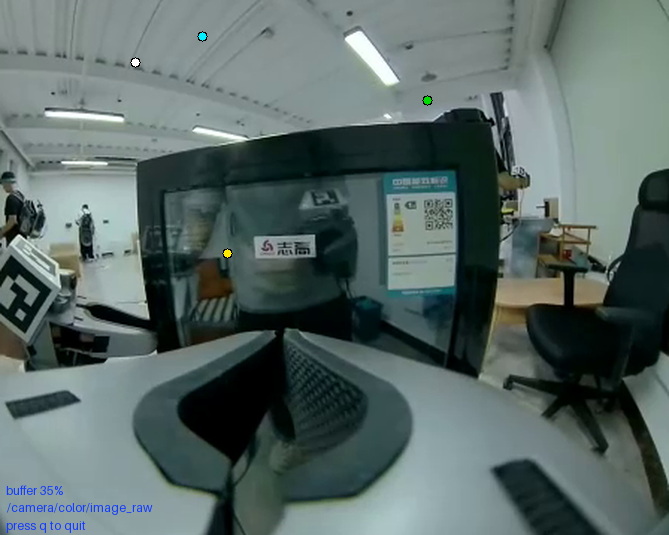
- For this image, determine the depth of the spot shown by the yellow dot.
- 0.21 m.
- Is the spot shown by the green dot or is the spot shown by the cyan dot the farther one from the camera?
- The spot shown by the green dot.
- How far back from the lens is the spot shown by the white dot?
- 1.20 m.
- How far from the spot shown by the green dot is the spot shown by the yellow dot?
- 4.10 m.
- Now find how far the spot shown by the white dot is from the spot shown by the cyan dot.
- 0.92 m.
